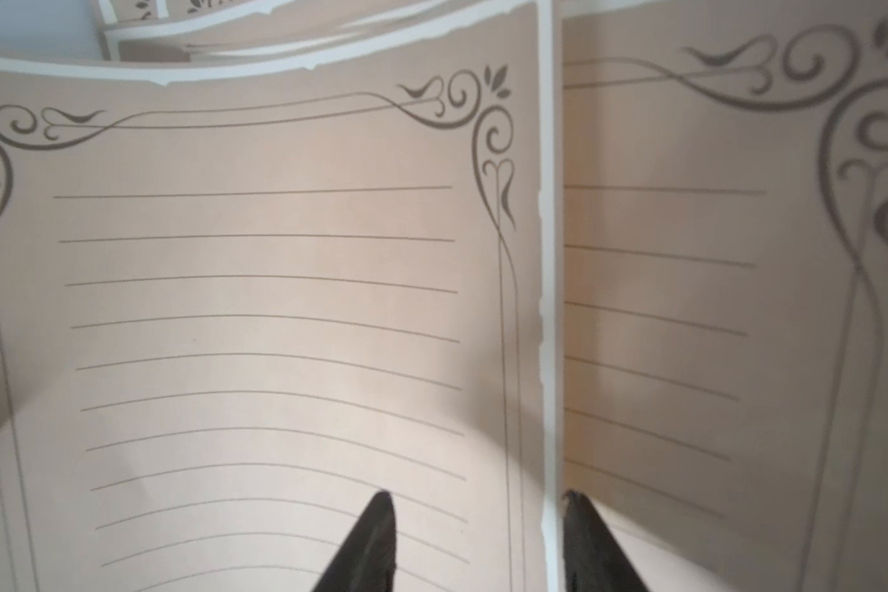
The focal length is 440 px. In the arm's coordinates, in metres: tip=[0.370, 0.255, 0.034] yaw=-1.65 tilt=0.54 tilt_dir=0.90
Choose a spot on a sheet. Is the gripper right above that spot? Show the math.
Sheet: pixel (226, 279)
Going straight down, the gripper lands at: (501, 477)
Error right in the picture ≈ -0.087 m
Error up in the picture ≈ 0.038 m
Picture right, in the arm's axes = (cos(yaw), sin(yaw)) = (cos(-1.65), sin(-1.65)) = (-0.079, -0.997)
Picture up, in the arm's axes = (-sin(yaw), cos(yaw)) = (0.997, -0.079)
Move = error right × picture right + error up × picture up = -0.087 × (-0.079, -0.997) + 0.038 × (0.997, -0.079) = (0.045, 0.084) m
Goal = tip + move = (0.370, 0.255) + (0.045, 0.084) = (0.415, 0.339) m
Length of the move = √(0.045² + 0.084²) = 0.095 m
Lined up (within 0.02 m)? 0.095 ≥ 0.02, so no
